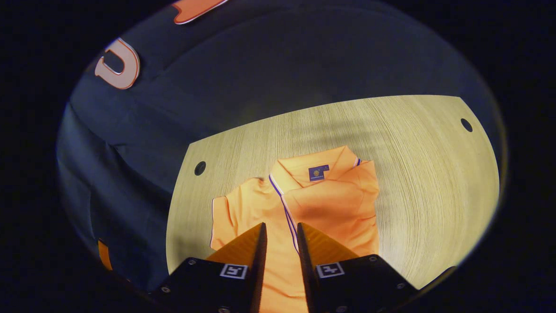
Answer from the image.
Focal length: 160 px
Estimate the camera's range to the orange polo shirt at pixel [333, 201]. Looks like 24.5 cm.
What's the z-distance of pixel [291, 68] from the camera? It's 27.1 cm away.
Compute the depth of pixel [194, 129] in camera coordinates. It's roughly 49.5 cm from the lens.
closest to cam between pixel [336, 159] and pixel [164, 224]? I'd say pixel [336, 159].
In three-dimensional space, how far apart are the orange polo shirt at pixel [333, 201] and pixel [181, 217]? Around 42.7 cm, point to point.
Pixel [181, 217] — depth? 35.7 cm.
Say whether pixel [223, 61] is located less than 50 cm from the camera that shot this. yes
